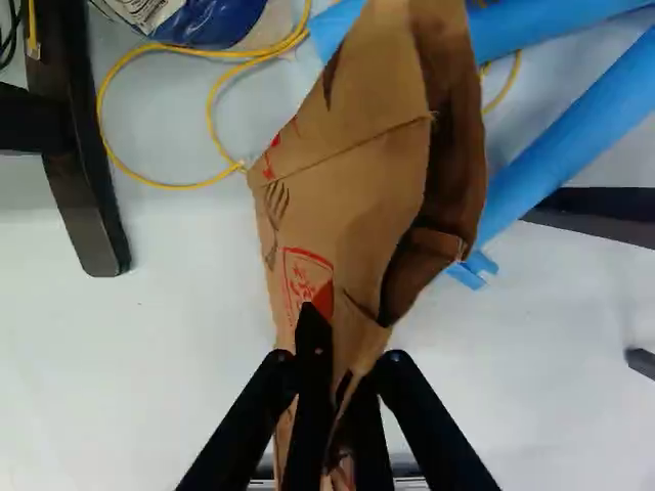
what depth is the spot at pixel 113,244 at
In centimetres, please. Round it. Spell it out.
Thirty-eight centimetres.
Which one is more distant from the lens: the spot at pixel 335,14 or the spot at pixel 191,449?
The spot at pixel 191,449.
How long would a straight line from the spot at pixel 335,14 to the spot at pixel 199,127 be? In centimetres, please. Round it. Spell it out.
Twenty-four centimetres.
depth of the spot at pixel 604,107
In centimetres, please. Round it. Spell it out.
Twenty-two centimetres.
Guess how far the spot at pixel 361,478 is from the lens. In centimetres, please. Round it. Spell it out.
Eight centimetres.
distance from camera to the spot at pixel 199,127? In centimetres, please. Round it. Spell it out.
Thirty-six centimetres.
